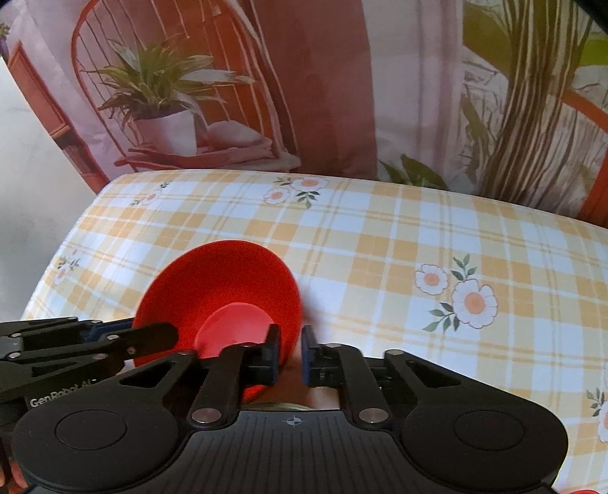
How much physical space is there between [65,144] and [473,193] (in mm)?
919

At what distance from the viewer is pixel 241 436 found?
5.0cm

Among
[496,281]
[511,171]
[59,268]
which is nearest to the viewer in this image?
[496,281]

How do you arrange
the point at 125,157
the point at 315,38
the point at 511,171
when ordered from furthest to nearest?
1. the point at 125,157
2. the point at 511,171
3. the point at 315,38

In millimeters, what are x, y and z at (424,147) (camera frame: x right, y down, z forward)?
(156, -137, 284)

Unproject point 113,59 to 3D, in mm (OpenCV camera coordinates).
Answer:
(-275, -321, 288)

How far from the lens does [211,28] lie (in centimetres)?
23.1

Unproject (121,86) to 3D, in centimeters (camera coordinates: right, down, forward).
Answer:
(-27.8, -29.5, 33.8)

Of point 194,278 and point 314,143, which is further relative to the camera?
point 314,143

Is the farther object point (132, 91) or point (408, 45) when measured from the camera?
point (132, 91)

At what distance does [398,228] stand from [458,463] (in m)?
0.213

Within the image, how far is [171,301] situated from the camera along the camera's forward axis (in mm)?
189

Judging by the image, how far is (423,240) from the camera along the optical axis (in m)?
0.217

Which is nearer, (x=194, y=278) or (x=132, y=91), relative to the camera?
(x=194, y=278)

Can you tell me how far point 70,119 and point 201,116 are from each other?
16.32 inches

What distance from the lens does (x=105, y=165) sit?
567 millimetres

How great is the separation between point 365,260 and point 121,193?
0.380 metres

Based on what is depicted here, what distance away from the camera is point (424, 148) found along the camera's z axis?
284mm

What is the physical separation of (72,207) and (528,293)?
113.9cm

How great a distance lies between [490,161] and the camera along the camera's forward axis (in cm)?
25.0

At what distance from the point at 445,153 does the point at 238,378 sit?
322mm

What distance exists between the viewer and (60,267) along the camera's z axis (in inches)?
12.73

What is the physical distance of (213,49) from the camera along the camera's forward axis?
0.257 meters
